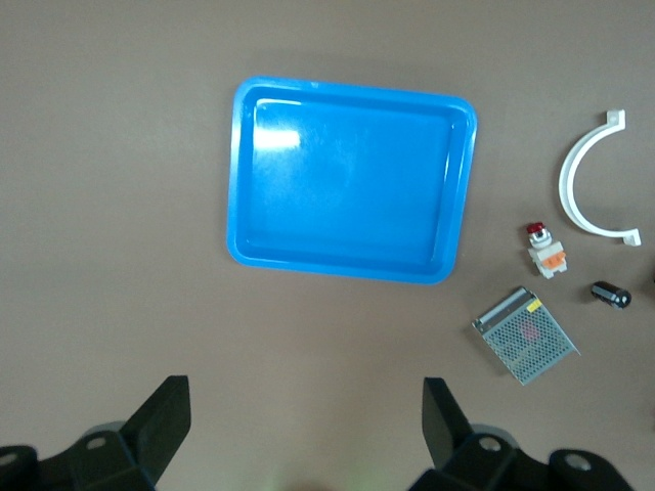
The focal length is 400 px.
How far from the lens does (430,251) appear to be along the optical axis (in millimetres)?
604

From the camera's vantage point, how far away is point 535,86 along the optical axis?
552 millimetres

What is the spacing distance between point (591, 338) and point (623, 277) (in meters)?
0.108

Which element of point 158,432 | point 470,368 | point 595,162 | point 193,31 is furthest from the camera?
point 470,368

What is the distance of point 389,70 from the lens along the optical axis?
1.798 feet

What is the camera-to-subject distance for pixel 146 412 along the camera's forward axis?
0.121m

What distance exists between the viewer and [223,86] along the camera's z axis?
55.3 centimetres

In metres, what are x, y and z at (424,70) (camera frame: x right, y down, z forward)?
(0.130, -0.250, 0.548)

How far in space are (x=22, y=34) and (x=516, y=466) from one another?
0.732m

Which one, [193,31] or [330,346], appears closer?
[193,31]

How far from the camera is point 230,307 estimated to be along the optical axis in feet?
2.047

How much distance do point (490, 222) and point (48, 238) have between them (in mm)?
672

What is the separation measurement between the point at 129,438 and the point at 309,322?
51.9 centimetres

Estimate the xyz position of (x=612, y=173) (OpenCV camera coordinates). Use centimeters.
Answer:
(41.6, -11.3, 57.9)

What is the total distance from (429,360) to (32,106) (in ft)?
2.312

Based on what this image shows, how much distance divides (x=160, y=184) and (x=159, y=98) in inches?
4.75

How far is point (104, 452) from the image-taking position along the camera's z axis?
0.329 feet

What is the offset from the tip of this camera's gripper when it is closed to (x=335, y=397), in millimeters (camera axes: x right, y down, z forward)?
(18, 183, 493)

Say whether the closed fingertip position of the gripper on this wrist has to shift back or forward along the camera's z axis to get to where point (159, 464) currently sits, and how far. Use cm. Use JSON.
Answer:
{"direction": "back", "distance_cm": 3.8}

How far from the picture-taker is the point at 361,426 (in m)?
0.669

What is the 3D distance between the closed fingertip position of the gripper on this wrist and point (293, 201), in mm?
447

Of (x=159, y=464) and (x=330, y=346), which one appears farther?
(x=330, y=346)

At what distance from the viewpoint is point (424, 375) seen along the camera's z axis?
0.649m

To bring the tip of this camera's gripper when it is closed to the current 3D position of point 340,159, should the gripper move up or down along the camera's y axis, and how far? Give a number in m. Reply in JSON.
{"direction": "up", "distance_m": 0.194}

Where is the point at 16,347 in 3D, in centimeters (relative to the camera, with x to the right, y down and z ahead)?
(-51.0, 15.8, 63.9)

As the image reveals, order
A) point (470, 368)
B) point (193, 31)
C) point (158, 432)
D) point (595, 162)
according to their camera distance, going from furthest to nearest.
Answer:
point (470, 368) → point (595, 162) → point (193, 31) → point (158, 432)

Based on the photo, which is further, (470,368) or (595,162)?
(470,368)
